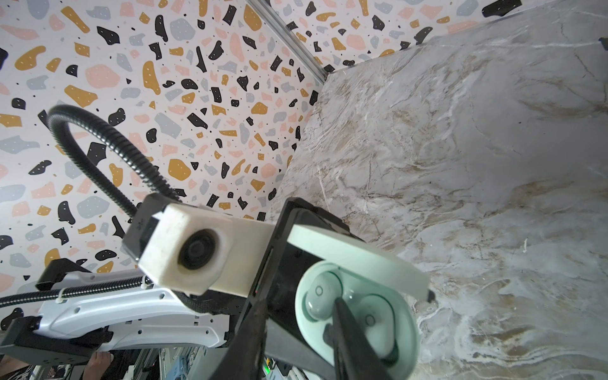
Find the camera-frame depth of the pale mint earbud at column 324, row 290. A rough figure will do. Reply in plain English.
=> It's roughly 4 inches from the lens.
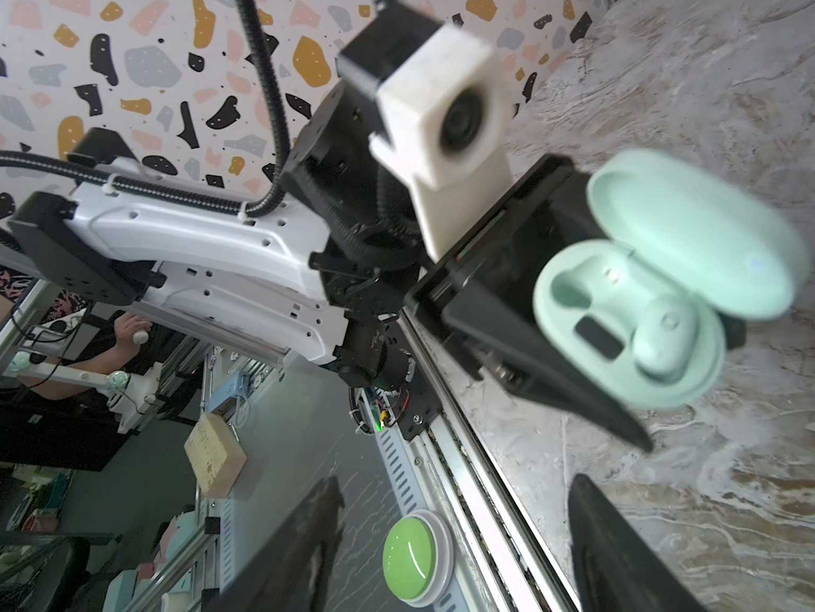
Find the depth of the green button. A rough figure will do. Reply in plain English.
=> It's roughly 16 inches from the lens.
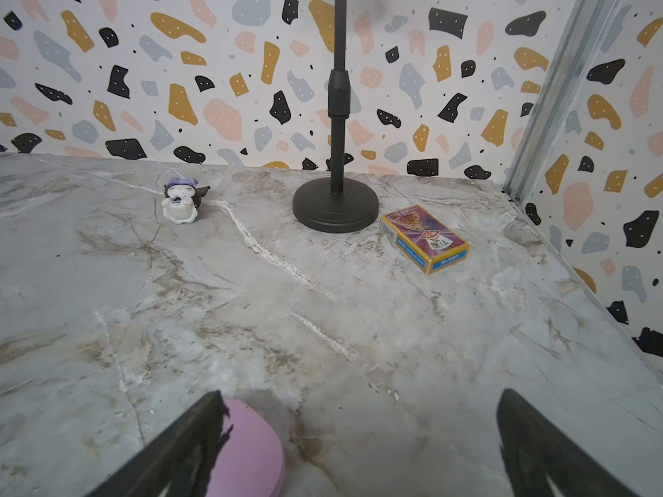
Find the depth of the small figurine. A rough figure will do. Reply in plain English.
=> It's roughly 12 inches from the lens.
